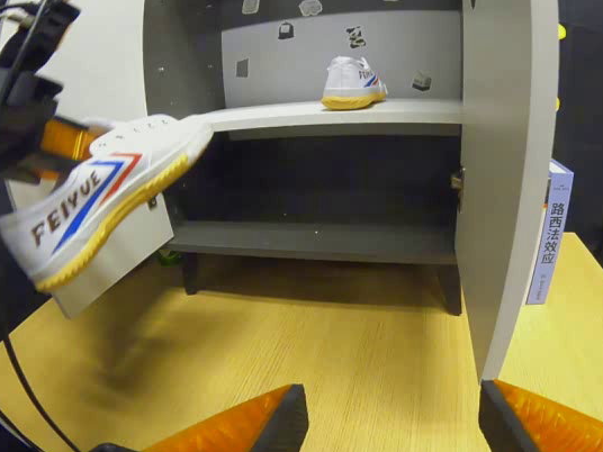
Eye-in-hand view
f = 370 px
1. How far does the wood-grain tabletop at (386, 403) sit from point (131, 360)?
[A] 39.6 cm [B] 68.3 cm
A
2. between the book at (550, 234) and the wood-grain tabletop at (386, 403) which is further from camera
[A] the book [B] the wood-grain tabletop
A
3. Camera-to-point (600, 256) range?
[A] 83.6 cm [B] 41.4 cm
A
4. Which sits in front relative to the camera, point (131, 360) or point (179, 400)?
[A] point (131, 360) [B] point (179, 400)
B
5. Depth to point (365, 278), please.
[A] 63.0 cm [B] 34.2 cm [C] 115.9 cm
A
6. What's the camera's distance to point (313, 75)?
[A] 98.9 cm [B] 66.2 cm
B
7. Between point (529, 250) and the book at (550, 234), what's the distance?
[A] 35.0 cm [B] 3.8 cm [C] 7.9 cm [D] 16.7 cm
A
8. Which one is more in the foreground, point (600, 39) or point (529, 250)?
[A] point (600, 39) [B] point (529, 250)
B
